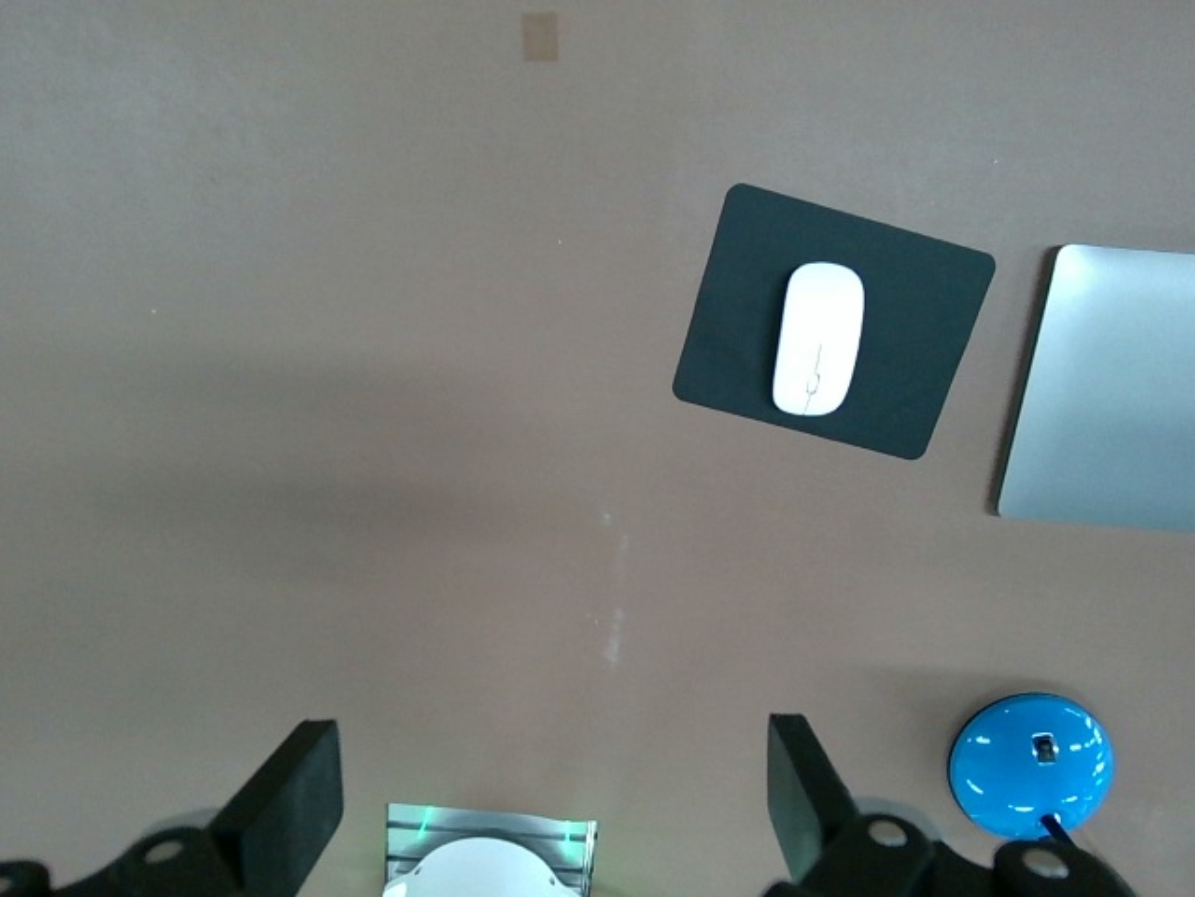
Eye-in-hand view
If the white mouse near (820, 339) tows the blue desk lamp near (1033, 767) behind it, which way is the pair heading in the image, right or left?
left
If the white mouse near (820, 339) were turned to face away from the blue desk lamp near (1033, 767), which way would it face in the image, left or right?
left
